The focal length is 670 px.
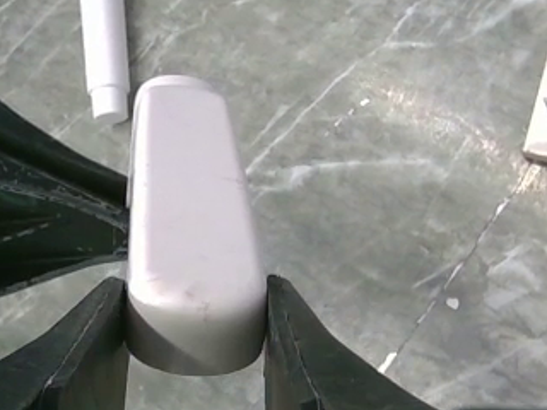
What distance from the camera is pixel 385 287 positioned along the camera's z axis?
1.262 ft

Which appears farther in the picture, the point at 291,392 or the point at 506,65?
the point at 506,65

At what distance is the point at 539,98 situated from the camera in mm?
345

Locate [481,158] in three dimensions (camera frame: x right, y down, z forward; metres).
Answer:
(0.111, -0.025, 0.371)

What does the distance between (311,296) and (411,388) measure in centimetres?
7.7

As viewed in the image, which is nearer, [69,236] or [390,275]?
[69,236]

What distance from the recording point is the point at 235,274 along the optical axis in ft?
0.432

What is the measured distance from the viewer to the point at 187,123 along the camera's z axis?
183mm

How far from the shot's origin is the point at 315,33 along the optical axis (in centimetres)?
43.1

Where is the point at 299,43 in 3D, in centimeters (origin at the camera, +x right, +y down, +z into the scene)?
(1.6, -10.4, 43.5)

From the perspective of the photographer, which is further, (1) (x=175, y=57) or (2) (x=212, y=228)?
(1) (x=175, y=57)

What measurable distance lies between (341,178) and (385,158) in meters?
0.029

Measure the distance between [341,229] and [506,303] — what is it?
100 mm

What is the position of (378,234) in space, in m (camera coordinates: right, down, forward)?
(0.059, 0.017, 0.392)

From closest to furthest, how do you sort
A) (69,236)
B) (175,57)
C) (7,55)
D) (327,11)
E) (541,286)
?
(69,236) < (541,286) < (327,11) < (175,57) < (7,55)

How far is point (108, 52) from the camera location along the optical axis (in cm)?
48.2

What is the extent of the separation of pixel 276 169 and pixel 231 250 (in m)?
0.293

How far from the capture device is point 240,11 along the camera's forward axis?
0.462 metres

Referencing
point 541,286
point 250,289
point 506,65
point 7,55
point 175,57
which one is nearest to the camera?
point 250,289

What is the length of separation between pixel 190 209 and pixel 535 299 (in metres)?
0.254

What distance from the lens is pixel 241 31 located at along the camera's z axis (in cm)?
45.8

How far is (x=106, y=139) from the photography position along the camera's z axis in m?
0.504
